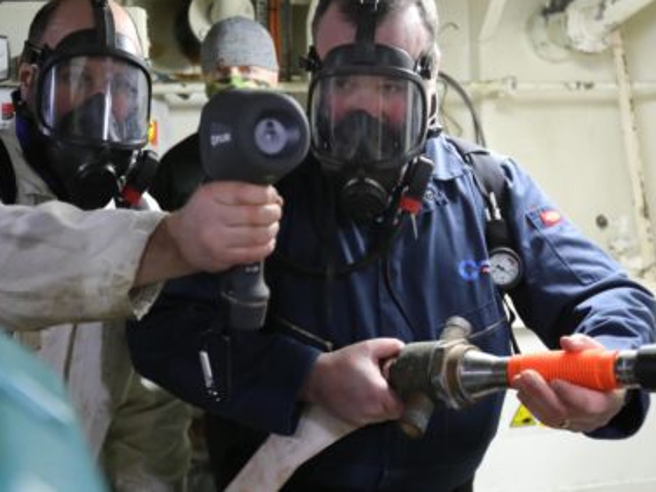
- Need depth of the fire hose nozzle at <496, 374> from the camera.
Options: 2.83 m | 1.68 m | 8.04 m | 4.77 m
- 1.68 m
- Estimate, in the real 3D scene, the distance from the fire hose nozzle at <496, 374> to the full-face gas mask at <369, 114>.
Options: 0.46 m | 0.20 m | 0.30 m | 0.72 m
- 0.46 m
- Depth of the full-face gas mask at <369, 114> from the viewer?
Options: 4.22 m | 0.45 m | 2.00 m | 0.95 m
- 2.00 m
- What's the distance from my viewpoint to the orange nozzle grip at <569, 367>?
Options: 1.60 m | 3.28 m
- 1.60 m
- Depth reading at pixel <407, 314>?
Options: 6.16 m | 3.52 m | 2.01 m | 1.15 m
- 2.01 m
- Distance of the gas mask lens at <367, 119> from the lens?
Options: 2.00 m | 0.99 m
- 2.00 m
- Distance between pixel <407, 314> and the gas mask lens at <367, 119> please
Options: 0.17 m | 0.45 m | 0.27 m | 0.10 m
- 0.27 m
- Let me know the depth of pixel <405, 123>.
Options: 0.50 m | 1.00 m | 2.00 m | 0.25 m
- 2.00 m
